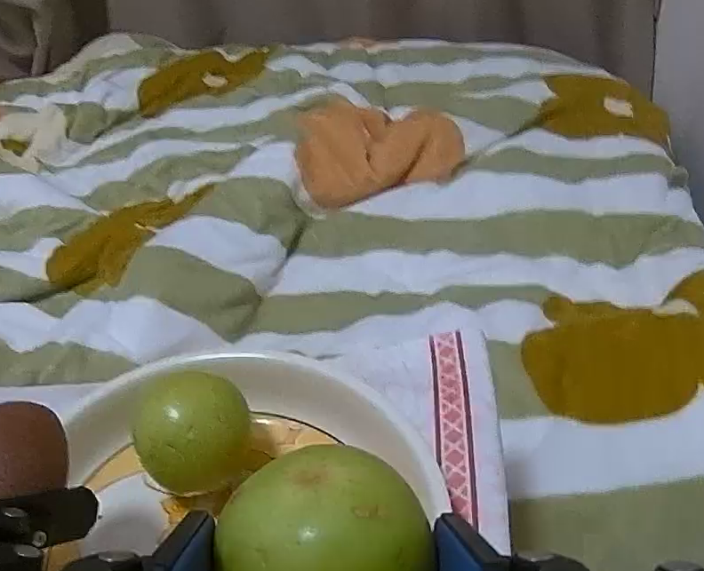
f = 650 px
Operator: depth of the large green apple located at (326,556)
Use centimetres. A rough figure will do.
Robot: 11
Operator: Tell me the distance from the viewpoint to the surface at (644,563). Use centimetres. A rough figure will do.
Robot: 38
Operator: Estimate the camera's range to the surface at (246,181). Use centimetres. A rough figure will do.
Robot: 77
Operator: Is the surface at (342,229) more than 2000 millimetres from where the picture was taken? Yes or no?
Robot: No.
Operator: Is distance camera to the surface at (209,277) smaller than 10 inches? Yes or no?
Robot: No.
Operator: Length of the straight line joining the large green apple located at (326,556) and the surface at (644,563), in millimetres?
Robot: 361
